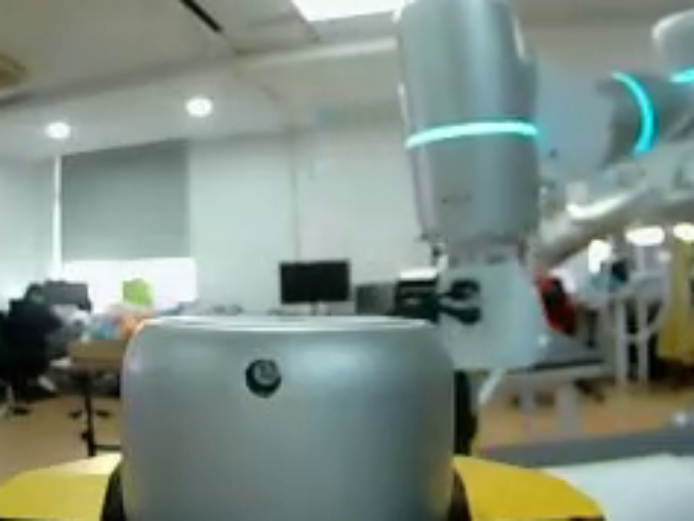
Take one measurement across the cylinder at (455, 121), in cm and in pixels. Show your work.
Actual span ≈ 9.6 cm
Edges: (405, 128), (533, 112)
Span in pixels = √((533 - 405)² + (128 - 112)²) = 129 px
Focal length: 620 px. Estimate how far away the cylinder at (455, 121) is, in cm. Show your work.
Distance = focal length × actual span / span in pixels = 620 × 9.6 / 129 = 46.1 cm
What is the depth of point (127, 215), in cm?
553.0
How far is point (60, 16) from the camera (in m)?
3.415
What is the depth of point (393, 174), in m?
5.118
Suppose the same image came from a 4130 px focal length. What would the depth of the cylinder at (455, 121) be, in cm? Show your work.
Distance = focal length × actual span / span in pixels = 4130 × 9.6 / 129 = 307.3 cm
